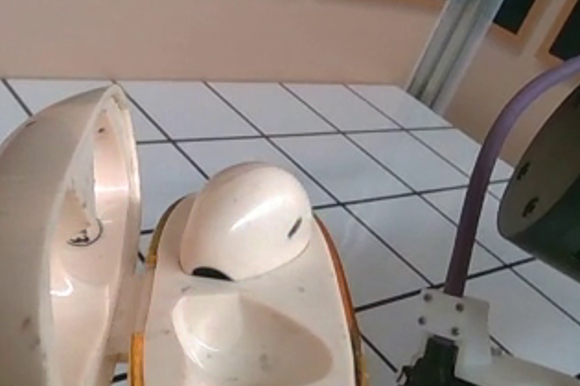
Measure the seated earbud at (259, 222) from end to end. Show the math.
Real span ≈ 1.5 cm
Endpoints: (186, 222), (312, 222)
Apparent span = 312 - 186 = 126 px
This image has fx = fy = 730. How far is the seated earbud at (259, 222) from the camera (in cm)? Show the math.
Depth = focal length · real span / apparent span = 730 · 1.5 / 126 = 8.7 cm
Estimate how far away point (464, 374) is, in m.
0.261
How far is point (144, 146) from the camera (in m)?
0.549
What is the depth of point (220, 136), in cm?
60.4
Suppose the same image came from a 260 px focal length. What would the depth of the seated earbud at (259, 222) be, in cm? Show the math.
Depth = focal length · real span / apparent span = 260 · 1.5 / 126 = 3.1 cm
